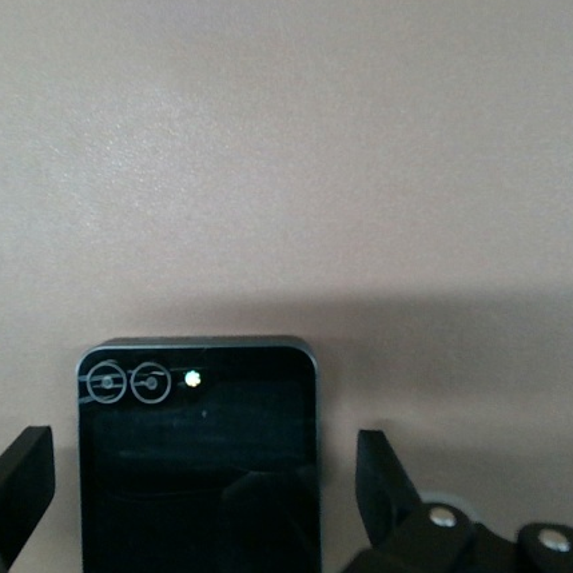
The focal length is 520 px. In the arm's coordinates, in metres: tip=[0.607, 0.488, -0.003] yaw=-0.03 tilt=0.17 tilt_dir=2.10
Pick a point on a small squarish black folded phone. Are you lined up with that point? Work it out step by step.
Small squarish black folded phone: at (201, 453)
Spot straight below the gripper: (209, 442)
Gap right in the image ~ -0.001 m
Gap up in the image ~ 0.000 m
Image right, in the arm's axes = (cos(yaw), sin(yaw)) = (cos(-0.03), sin(-0.03)) = (1.000, -0.030)
Image up, in the arm's axes = (-sin(yaw), cos(yaw)) = (0.030, 1.000)
Move = gap right * image right + gap up * image up = -0.001 * (1.000, -0.030) + 0.000 * (0.030, 1.000) = (-0.001, 0.000) m
Target = tip + move = (0.607, 0.488) + (-0.001, 0.000) = (0.606, 0.488) m
Distance to move = sqrt((-0.001)**2 + 0.000**2) = 0.001 m
Lined up (within 0.02 m)? 0.001 < 0.02, so yes
